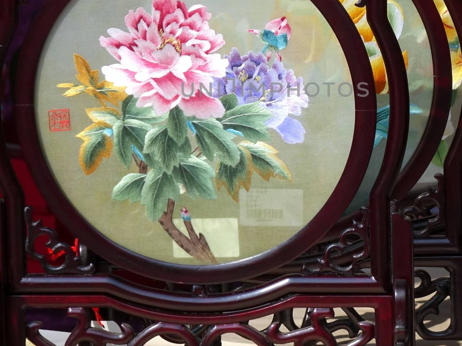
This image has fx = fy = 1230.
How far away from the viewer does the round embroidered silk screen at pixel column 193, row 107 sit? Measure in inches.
Looks like 38.0 inches.

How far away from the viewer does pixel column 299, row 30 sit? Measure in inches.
Looks like 37.8 inches.

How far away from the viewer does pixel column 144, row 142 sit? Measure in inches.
Looks like 38.1 inches.

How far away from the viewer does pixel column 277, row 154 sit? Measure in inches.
Looks like 38.1 inches.

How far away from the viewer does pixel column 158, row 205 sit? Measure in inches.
Looks like 38.4 inches.

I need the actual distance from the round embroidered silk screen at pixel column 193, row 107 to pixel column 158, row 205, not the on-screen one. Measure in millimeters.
Approximately 84 millimeters.

